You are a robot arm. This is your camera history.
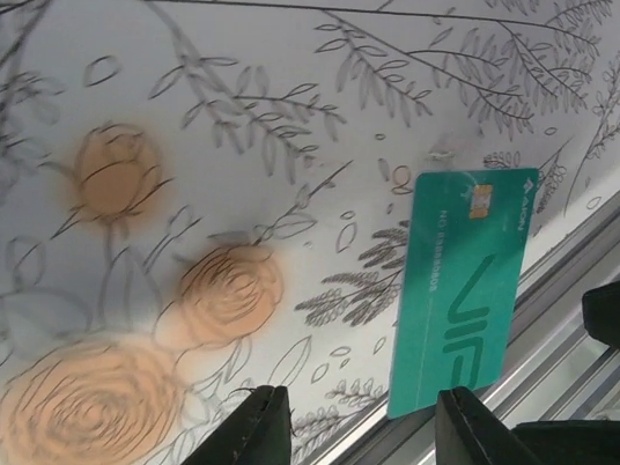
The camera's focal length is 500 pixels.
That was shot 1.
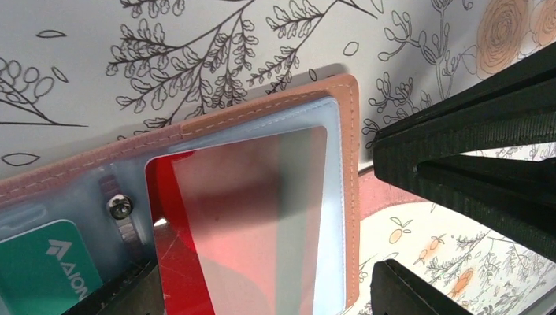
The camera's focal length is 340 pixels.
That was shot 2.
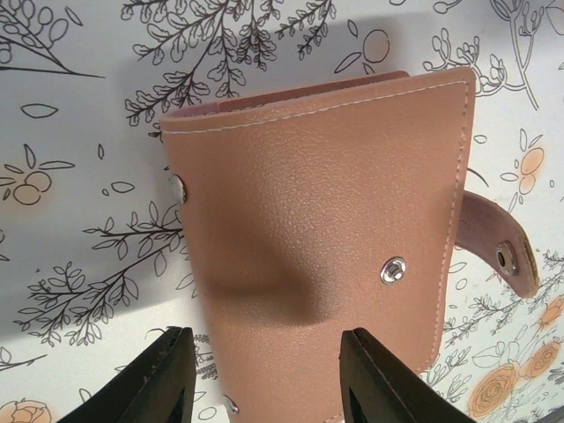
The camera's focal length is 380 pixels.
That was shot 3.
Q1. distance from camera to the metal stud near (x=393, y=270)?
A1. Maybe 11.0cm.

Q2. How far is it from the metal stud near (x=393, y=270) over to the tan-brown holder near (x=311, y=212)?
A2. About 3.6cm.

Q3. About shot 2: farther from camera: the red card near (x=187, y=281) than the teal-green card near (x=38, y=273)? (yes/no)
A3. Yes.

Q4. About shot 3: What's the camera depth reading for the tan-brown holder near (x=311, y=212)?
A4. That's 9.0cm.

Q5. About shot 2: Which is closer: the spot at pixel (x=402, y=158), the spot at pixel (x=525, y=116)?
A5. Pretty sure it's the spot at pixel (x=525, y=116).

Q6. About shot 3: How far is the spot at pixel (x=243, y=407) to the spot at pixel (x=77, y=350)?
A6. That's roughly 5.0cm.

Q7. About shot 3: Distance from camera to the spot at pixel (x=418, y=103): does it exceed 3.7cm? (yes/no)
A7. Yes.

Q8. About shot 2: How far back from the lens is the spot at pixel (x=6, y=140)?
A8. That's 6.8cm.

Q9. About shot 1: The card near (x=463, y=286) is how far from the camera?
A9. Approximately 16.6cm.

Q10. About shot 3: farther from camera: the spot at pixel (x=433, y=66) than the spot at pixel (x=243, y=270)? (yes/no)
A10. Yes.

